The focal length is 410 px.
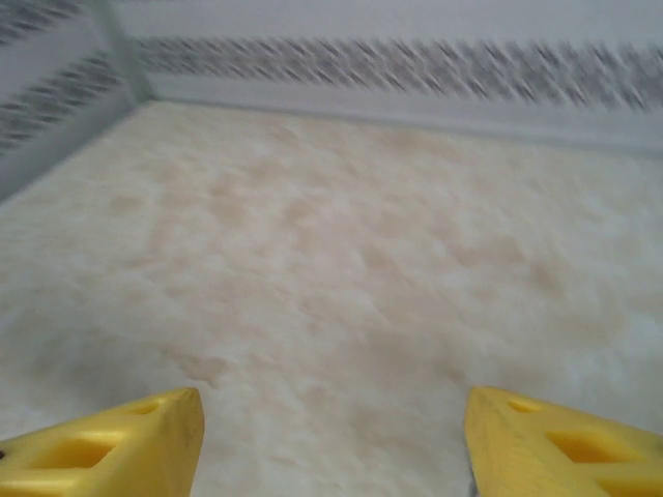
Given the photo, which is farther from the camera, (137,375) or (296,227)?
(296,227)

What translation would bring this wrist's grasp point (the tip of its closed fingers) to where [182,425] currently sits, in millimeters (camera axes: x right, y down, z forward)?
(-31, 0, -11)

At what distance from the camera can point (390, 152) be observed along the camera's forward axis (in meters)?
0.556

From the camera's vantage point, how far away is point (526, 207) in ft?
1.458

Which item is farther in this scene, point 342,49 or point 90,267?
point 342,49

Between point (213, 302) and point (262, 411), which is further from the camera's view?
point (213, 302)

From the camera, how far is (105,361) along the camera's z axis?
0.394m

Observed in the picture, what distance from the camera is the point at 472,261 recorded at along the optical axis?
0.404 metres

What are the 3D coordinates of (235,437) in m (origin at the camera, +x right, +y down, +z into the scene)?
(-0.076, 0.147, 0.322)

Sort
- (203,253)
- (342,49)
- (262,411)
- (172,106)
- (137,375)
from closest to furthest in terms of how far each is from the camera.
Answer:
(262,411), (137,375), (203,253), (342,49), (172,106)

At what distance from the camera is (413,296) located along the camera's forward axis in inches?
15.26

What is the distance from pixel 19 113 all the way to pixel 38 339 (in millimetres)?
473

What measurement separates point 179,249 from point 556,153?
47.6cm

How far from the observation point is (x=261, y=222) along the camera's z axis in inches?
19.67

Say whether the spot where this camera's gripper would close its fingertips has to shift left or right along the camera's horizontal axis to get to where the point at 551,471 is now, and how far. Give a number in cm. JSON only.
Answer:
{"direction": "right", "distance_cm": 3.1}

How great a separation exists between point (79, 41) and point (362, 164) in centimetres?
60.2

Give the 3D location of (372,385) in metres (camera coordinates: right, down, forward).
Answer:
(0.033, 0.109, 0.333)

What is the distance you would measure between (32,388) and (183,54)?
624mm

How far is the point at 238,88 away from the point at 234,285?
18.33 inches

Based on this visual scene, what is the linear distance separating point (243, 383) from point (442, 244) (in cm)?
23.9

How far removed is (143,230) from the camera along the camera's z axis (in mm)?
527

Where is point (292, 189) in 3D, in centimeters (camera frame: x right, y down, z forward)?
(-5.1, -8.2, 53.4)

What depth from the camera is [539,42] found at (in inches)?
18.73

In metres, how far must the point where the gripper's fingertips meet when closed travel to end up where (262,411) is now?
0.264

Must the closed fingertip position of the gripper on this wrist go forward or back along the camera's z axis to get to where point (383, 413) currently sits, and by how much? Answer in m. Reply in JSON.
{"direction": "forward", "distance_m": 0.223}

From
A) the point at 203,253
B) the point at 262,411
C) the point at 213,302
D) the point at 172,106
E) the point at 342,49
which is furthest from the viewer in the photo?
the point at 172,106

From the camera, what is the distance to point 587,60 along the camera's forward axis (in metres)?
0.465
